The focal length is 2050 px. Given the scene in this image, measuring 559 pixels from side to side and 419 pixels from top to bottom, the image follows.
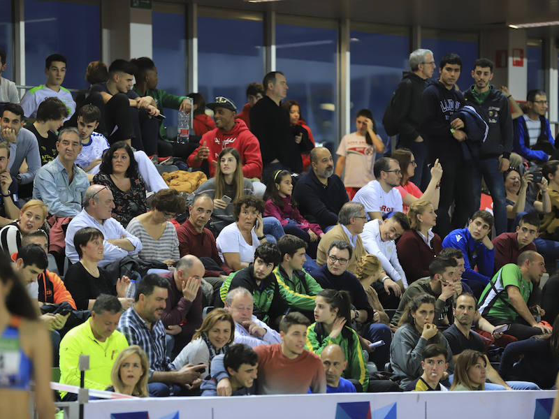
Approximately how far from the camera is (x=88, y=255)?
1508 centimetres

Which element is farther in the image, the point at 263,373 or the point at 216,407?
the point at 263,373

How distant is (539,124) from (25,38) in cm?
740

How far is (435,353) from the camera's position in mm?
14819

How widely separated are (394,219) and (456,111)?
302 centimetres

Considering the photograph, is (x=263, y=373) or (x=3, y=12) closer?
(x=263, y=373)

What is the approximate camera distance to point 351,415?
12292 mm

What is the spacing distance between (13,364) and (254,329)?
746cm

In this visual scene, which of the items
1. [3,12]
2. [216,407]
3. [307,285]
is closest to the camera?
[216,407]

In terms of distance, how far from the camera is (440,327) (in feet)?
58.0

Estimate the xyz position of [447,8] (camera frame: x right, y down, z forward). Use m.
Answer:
(2.53, -3.02, 30.84)

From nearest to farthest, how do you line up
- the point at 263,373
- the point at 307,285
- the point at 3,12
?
the point at 263,373 < the point at 307,285 < the point at 3,12

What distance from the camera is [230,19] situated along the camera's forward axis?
1196 inches

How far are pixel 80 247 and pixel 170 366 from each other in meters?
1.60

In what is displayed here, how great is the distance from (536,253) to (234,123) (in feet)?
13.7

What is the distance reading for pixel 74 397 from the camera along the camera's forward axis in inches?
489

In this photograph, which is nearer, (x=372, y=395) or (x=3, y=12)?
(x=372, y=395)

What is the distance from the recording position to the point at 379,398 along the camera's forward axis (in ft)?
41.0

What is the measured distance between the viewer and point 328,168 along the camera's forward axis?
20972 mm

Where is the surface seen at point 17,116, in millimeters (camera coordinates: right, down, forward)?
(-2383, -841, 18581)

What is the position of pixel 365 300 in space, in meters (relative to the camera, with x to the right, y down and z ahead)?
(0.73, 0.77, 17.32)

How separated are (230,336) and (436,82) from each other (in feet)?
28.3

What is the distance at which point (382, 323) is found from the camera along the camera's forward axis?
17.3 metres
